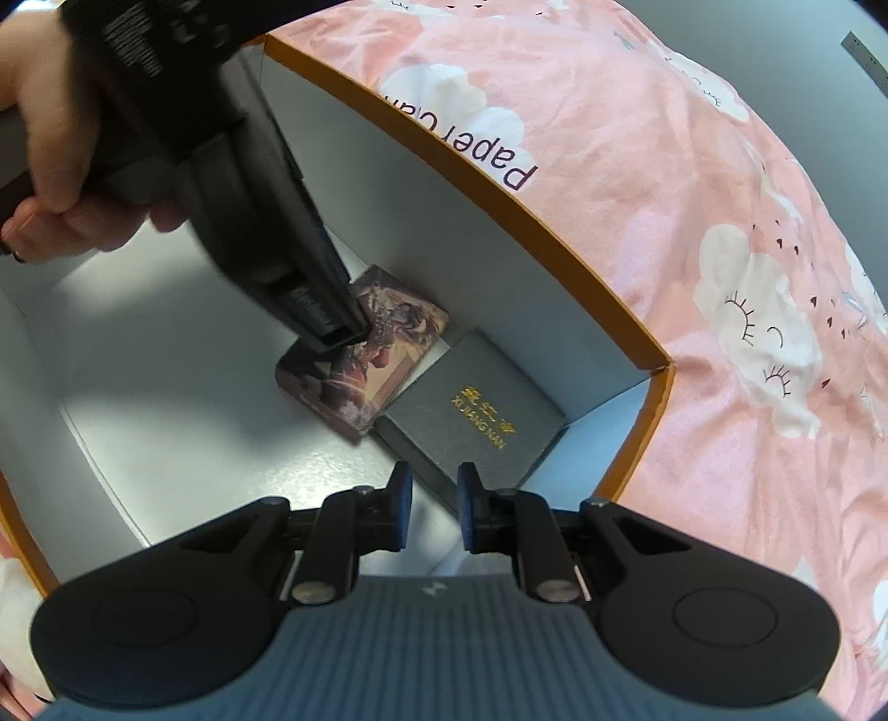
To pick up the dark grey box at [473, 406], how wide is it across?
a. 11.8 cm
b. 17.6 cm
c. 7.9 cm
c

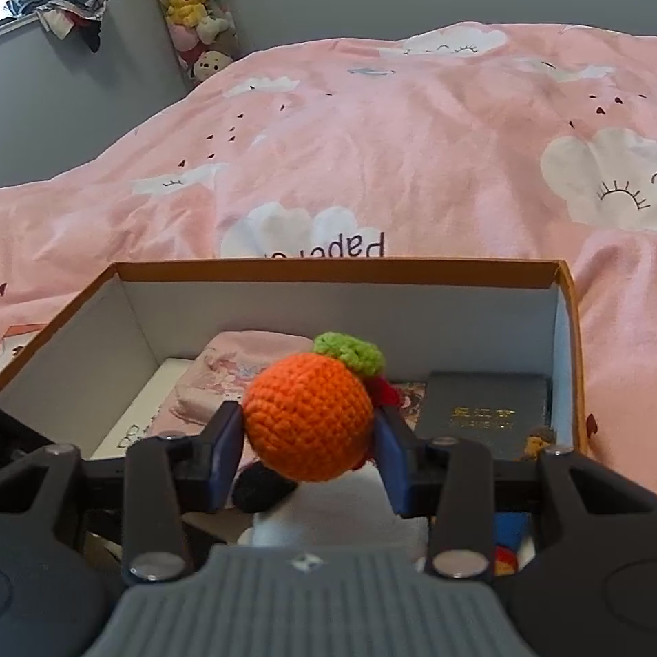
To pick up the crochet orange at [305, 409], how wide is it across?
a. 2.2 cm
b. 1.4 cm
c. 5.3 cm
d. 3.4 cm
d

